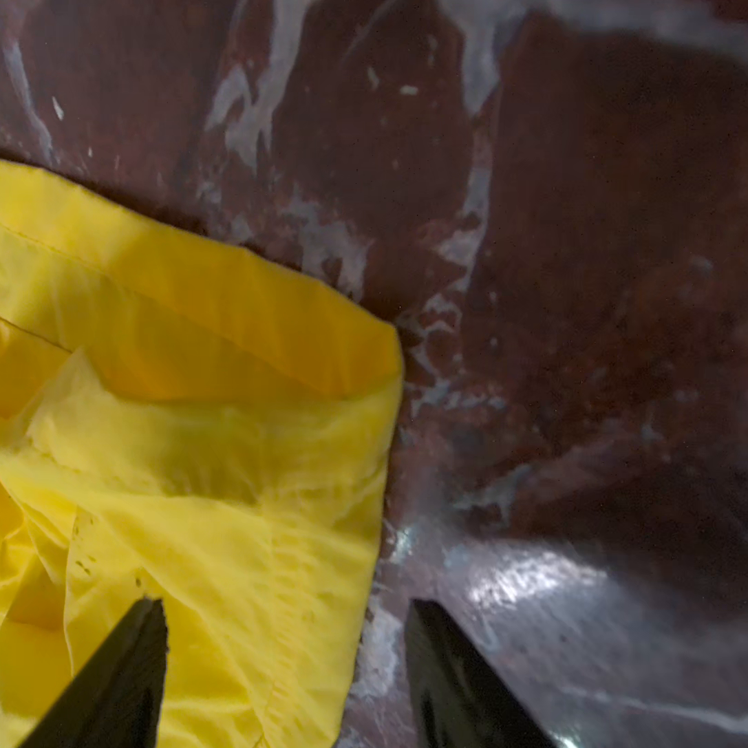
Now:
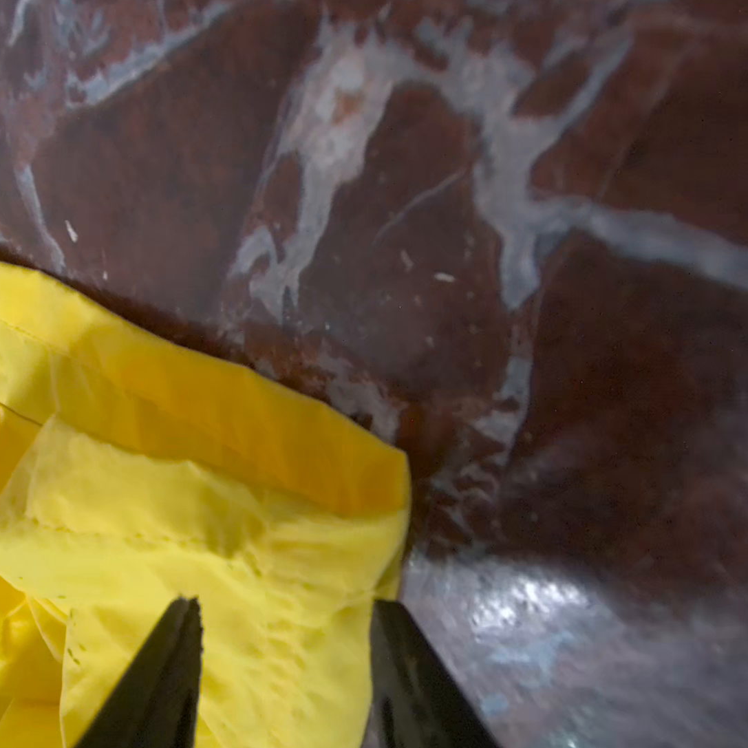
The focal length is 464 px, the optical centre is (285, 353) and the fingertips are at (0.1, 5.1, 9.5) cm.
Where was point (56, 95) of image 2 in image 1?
out of view
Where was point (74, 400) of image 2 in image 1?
[75, 306]
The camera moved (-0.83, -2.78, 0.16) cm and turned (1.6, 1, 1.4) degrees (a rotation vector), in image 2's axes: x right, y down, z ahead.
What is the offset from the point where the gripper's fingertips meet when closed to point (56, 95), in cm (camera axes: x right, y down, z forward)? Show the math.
Match in image 1: out of view, so can't triangulate
Depth by eye ~ 11.6 cm
Right of the camera ~ -5.8 cm
Down from the camera ~ -6.0 cm
From the fingertips = (right, down, depth) - fingertips = (-5.8, -6.0, 11.6) - (0.1, 5.1, 9.5) = (-5.9, -11.1, 2.1) cm
Would closing now pinch that exact spot? no
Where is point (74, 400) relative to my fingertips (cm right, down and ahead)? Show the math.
Match in image 1: (75, 306)
Lens distortion: small, but non-square pixels can throw off triangulation
Depth by eye ~ 14.6 cm
Right of the camera = (x - centre x) * depth / focal length = (74 - 285) * 14.6 / 464 = -6.6 cm
Down from the camera = (y - centre y) * depth / focal length = (400 - 353) * 14.6 / 464 = 1.5 cm
From the fingertips = (right, down, depth) - fingertips = (-6.6, 1.5, 14.6) - (0.1, 5.1, 9.5) = (-6.7, -3.6, 5.1) cm
Would closing now pinch that exact spot? no
